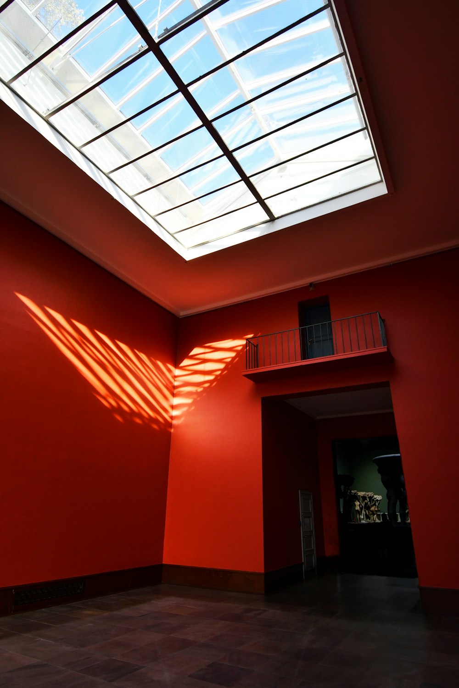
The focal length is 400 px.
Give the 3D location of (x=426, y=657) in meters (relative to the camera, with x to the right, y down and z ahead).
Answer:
(2.24, 3.56, 4.57)

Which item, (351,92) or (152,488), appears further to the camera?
(152,488)

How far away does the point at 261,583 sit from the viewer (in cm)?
811

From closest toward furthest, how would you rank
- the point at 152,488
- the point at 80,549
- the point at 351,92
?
the point at 351,92 → the point at 80,549 → the point at 152,488

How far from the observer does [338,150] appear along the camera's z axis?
7234 millimetres

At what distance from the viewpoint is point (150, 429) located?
978 cm

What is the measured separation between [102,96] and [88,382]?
204 inches

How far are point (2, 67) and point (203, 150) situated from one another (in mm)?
3147

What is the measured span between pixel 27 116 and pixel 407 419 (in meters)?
8.29

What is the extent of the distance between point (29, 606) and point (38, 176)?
7.11 meters

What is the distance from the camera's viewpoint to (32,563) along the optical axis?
6562 mm

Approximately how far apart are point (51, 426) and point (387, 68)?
25.7 ft

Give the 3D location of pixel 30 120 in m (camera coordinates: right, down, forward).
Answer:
(-2.99, -3.36, 6.03)

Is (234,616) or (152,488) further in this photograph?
(152,488)

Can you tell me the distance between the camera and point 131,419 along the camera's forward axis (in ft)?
30.3

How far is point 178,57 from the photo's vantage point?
5.78 metres

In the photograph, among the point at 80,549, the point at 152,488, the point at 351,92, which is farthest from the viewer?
the point at 152,488

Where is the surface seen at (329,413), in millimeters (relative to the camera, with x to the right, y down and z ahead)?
(2977, 2060, 11992)

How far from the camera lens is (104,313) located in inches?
359

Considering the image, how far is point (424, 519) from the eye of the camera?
279 inches

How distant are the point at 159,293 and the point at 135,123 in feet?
15.1

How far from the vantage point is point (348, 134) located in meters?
6.79
